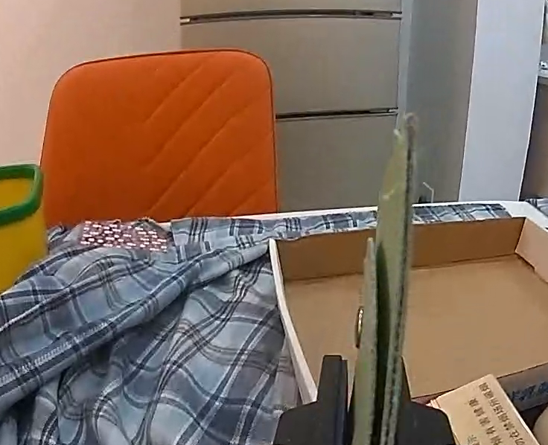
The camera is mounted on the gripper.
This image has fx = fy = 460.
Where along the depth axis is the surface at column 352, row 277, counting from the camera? 375 mm
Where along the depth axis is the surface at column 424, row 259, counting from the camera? 383 mm
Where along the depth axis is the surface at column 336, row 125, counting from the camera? 1094 mm
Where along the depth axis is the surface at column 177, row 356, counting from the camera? 281 mm
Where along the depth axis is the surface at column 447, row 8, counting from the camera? 1236 mm
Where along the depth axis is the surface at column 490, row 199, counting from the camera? 1319 mm
